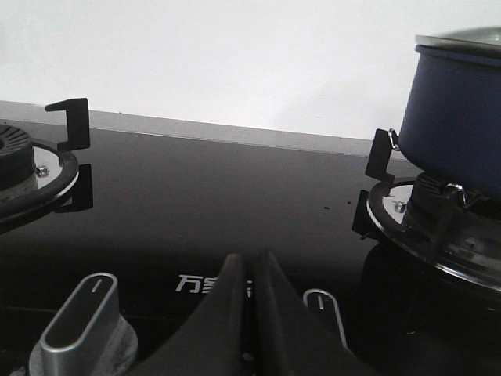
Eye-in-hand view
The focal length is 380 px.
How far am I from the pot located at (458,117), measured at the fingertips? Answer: 0.211 m, roughly.
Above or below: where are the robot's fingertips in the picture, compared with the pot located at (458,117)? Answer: In the picture, the robot's fingertips are below the pot located at (458,117).
